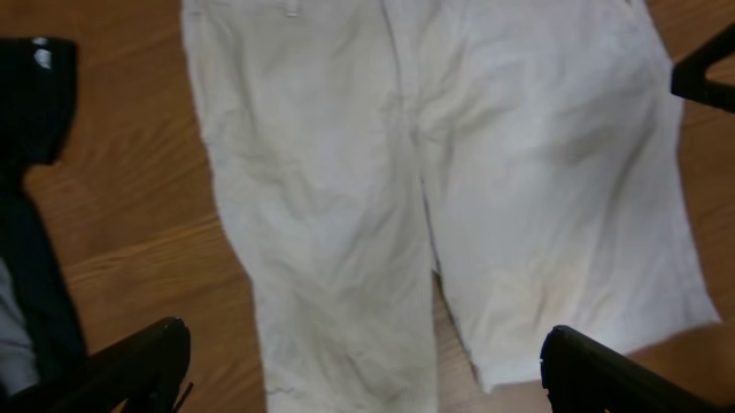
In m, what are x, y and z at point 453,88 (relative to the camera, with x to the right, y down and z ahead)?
(0.089, -0.126, 0.394)

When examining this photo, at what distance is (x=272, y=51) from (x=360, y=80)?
10.1 centimetres

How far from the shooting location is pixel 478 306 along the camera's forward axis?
39.1cm

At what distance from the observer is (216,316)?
0.42m

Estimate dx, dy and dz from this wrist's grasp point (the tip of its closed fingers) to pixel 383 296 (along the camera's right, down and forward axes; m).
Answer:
(0.015, 0.057, 0.286)

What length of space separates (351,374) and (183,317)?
20.3 centimetres

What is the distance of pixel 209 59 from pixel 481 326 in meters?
0.39

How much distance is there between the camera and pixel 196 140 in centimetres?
42.3

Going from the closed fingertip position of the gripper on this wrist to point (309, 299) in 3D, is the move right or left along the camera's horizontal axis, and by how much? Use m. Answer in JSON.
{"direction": "left", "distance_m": 0.059}

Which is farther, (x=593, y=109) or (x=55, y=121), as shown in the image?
(x=55, y=121)

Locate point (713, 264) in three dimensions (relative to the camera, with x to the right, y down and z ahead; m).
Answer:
(0.370, 0.061, 0.396)

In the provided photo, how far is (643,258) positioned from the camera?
1.296 feet

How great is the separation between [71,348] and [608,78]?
650 millimetres

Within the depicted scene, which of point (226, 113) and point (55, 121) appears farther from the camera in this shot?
point (55, 121)

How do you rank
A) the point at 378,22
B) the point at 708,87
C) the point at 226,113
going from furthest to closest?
the point at 378,22 → the point at 226,113 → the point at 708,87

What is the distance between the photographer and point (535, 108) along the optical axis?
0.39 m

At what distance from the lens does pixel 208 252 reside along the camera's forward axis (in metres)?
0.42

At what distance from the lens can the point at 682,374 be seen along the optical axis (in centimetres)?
39.6

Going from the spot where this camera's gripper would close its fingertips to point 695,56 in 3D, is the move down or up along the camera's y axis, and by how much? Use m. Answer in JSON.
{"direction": "up", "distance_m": 0.105}

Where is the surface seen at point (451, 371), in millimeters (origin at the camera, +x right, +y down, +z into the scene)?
(90, 178, 405)

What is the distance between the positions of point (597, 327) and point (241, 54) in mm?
482

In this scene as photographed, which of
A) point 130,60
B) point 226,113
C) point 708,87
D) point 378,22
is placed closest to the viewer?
point 708,87

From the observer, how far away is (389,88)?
1.295ft

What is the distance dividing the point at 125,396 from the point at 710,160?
534 mm

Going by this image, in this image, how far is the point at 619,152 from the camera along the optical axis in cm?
38.9

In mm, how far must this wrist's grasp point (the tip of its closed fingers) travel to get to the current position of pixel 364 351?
309

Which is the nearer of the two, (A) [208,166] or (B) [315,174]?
(B) [315,174]
